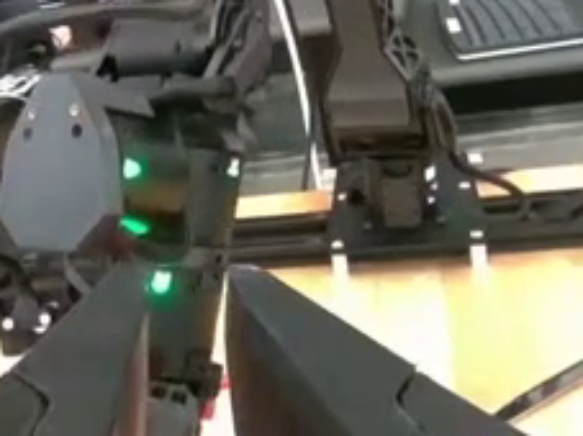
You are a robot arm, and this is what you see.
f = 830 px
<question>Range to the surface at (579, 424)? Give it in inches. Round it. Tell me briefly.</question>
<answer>The surface at (579, 424) has a depth from the camera of 20 inches.</answer>
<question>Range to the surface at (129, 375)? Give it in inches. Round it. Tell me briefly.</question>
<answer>The surface at (129, 375) has a depth from the camera of 3 inches.</answer>
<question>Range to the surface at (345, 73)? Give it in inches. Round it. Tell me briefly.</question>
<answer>The surface at (345, 73) has a depth from the camera of 26 inches.</answer>
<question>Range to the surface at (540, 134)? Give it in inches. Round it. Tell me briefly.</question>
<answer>The surface at (540, 134) has a depth from the camera of 40 inches.</answer>
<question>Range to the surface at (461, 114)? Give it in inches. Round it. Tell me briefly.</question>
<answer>The surface at (461, 114) has a depth from the camera of 39 inches.</answer>
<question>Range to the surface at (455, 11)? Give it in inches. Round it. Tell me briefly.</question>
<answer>The surface at (455, 11) has a depth from the camera of 48 inches.</answer>
